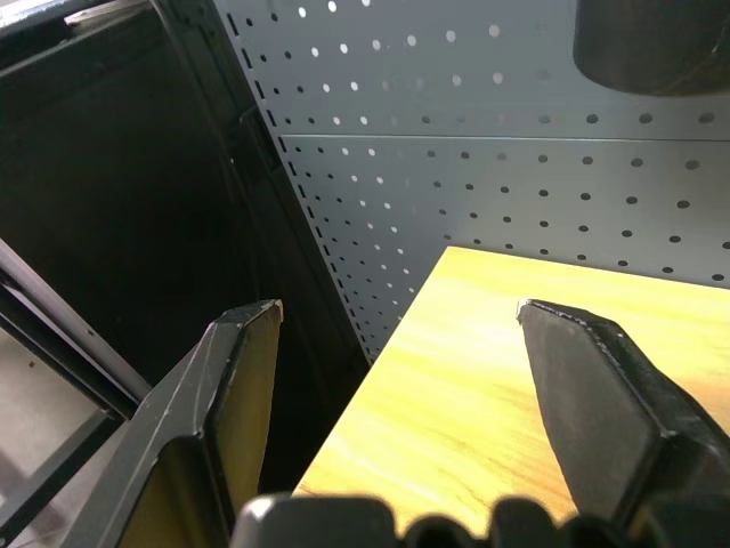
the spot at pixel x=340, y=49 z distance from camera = 13.3 in.
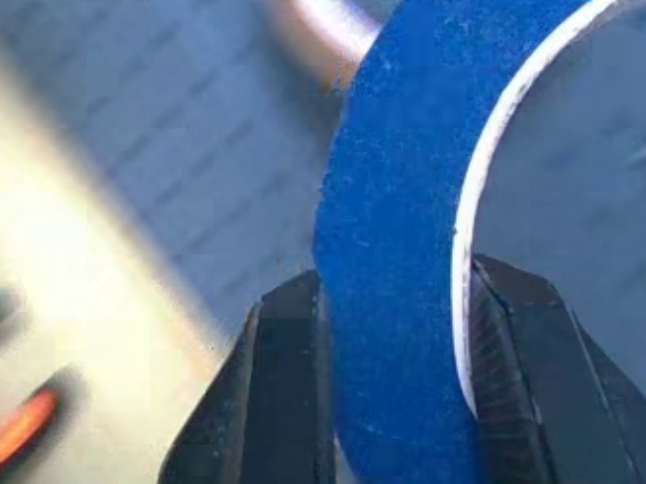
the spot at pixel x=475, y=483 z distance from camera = 3.6 in.
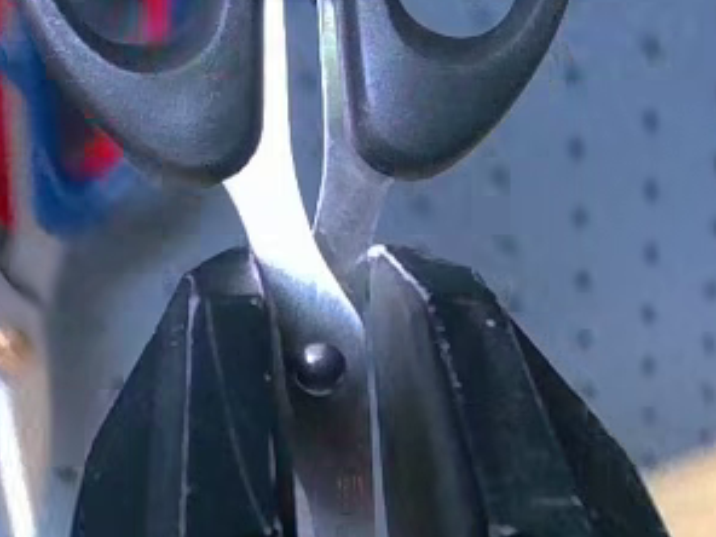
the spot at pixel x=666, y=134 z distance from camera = 12.0 in.
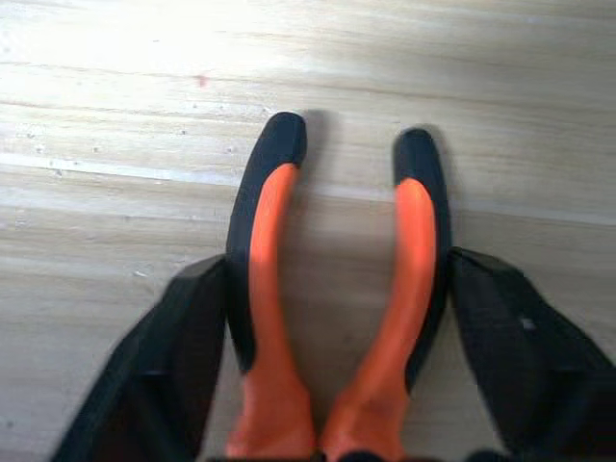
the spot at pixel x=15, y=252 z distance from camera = 4.4 in.
